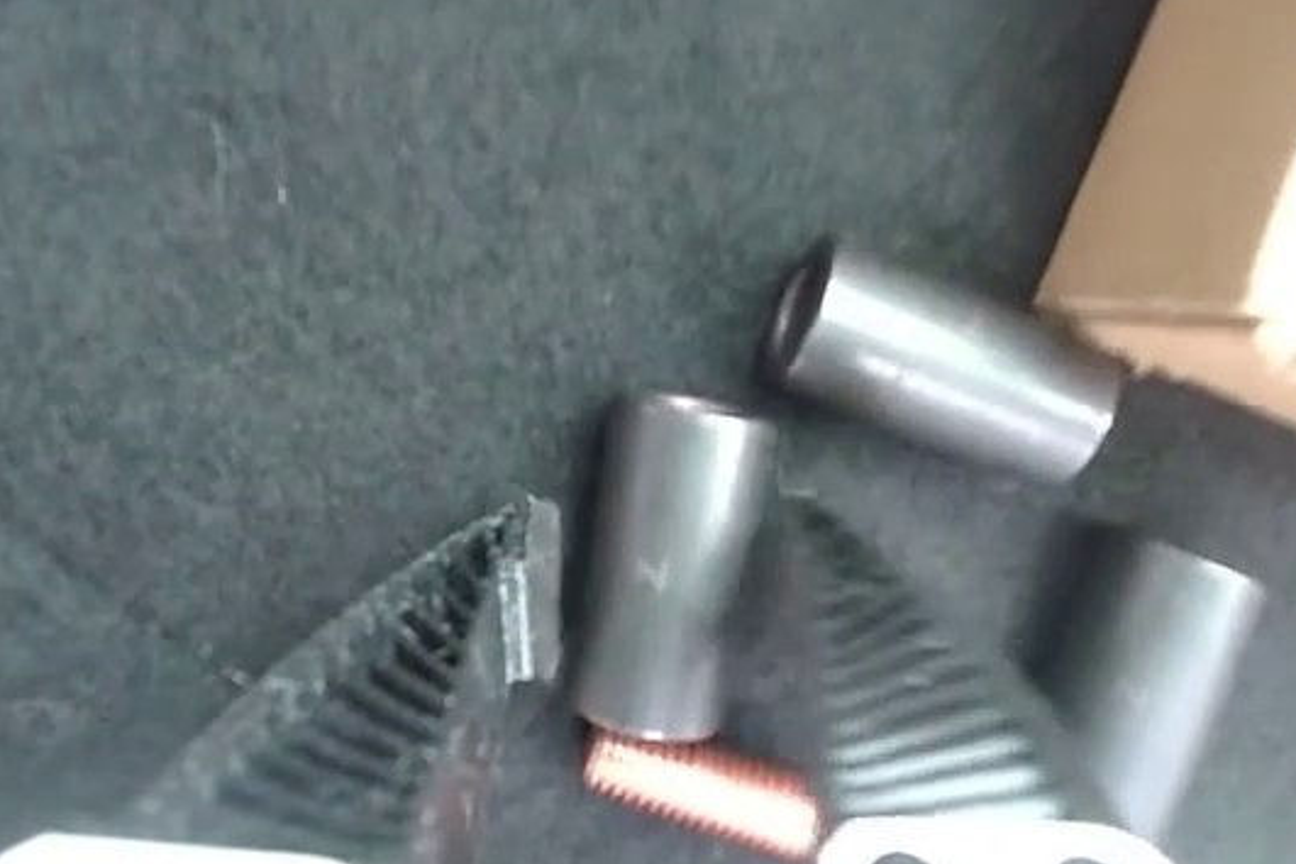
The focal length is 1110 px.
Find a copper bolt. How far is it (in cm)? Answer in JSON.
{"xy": [684, 792], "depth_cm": 13.3}
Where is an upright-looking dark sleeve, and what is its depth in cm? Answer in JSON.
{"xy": [669, 572], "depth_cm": 12.4}
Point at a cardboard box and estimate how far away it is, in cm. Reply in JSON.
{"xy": [1282, 147], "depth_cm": 10.5}
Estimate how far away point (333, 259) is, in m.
0.139
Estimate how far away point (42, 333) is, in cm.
13.7
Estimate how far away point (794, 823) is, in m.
0.135
